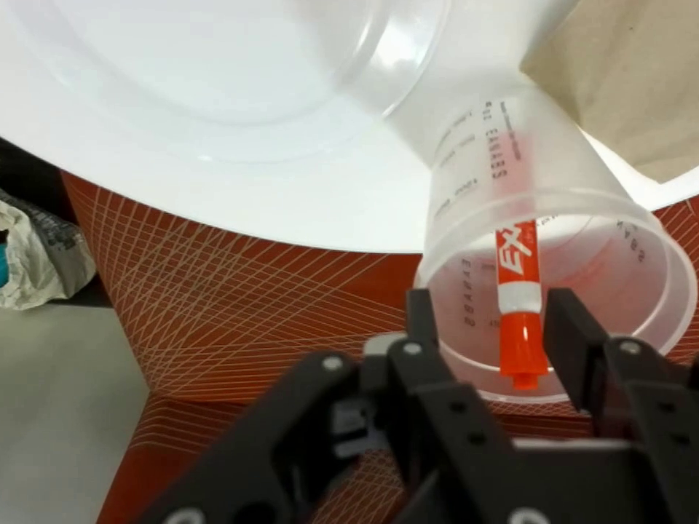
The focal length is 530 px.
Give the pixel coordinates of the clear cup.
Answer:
(555, 157)

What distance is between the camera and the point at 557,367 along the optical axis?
15.4 cm

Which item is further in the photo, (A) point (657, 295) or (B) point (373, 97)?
(B) point (373, 97)

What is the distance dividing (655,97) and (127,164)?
0.836 ft

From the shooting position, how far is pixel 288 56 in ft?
0.760

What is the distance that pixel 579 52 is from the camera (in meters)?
0.225

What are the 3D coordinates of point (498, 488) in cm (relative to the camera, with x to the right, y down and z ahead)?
(2.1, 3.2, 7.3)

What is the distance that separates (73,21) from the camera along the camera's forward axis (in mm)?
228

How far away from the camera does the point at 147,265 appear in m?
0.679

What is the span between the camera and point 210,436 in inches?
32.64

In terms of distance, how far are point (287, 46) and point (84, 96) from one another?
9.6 cm

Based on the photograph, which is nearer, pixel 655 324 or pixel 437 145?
pixel 655 324

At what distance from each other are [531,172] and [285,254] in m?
0.495

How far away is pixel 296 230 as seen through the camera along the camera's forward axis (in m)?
0.299

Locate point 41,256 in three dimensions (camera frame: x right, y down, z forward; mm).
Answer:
(-625, -11, 1146)

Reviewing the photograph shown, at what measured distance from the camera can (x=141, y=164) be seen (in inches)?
10.80

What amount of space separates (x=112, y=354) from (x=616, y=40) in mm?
1133

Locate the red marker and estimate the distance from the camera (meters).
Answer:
(520, 334), 0.181 meters

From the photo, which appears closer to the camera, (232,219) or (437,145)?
(437,145)
